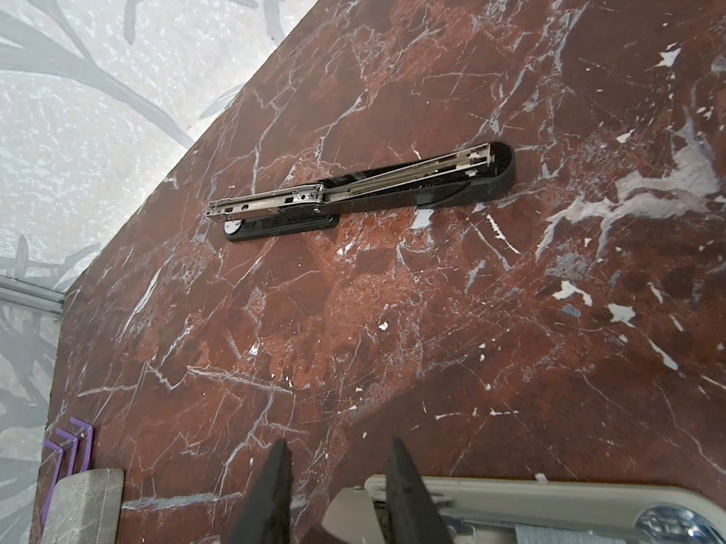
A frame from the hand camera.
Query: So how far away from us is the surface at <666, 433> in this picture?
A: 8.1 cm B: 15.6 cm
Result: B: 15.6 cm
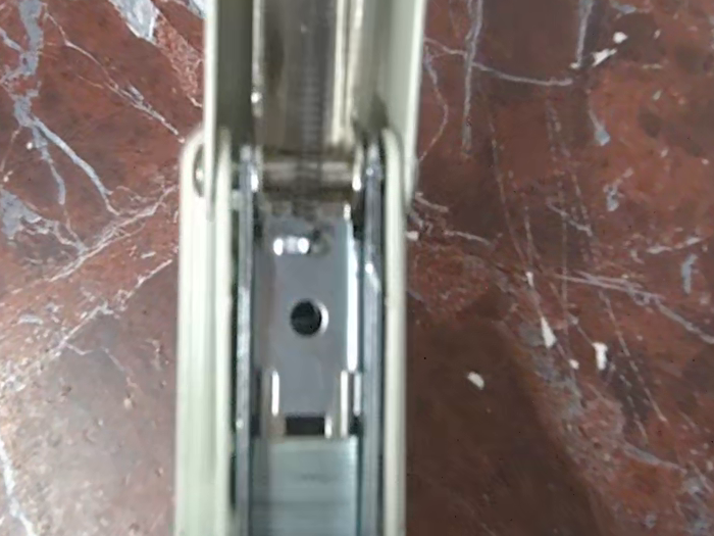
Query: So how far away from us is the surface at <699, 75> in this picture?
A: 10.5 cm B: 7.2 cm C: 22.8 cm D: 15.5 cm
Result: D: 15.5 cm
